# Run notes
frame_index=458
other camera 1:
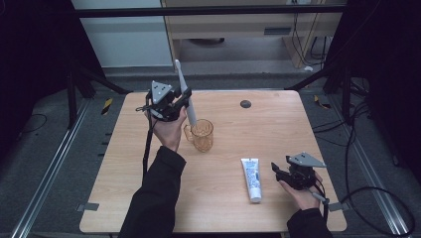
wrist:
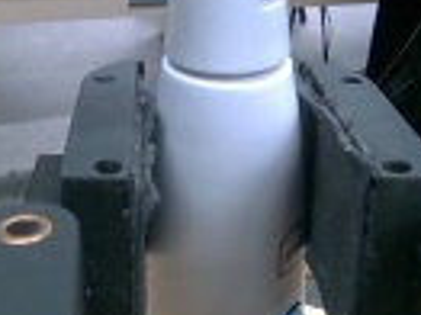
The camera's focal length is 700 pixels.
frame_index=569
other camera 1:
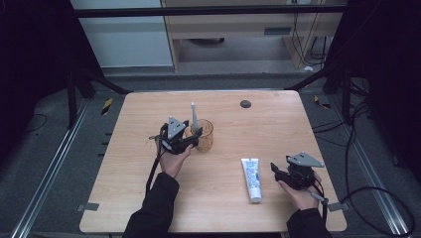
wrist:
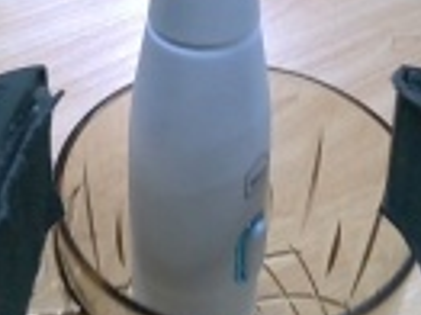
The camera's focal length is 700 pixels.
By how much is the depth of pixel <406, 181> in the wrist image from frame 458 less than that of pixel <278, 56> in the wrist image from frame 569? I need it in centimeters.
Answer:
27.2 centimeters
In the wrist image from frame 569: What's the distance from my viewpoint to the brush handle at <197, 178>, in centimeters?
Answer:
11.5 centimeters
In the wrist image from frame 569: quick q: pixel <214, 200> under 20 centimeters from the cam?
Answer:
Yep
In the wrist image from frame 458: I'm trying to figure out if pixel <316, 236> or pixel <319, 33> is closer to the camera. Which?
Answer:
Pixel <316, 236>
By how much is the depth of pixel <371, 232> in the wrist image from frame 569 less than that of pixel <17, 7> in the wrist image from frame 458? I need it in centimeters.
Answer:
115.4 centimeters
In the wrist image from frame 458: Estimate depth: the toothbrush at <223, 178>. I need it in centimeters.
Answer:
9.2 centimeters
